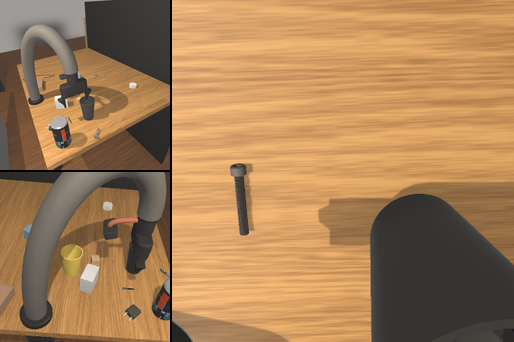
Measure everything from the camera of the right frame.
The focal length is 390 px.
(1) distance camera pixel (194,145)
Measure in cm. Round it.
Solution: about 19 centimetres
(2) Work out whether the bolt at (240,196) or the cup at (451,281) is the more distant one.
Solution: the bolt
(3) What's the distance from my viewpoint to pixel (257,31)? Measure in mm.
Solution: about 176 millimetres
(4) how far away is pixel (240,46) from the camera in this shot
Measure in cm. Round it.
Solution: about 18 centimetres
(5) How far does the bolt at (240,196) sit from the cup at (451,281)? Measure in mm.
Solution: about 114 millimetres
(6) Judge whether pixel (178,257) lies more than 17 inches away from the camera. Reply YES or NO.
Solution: NO
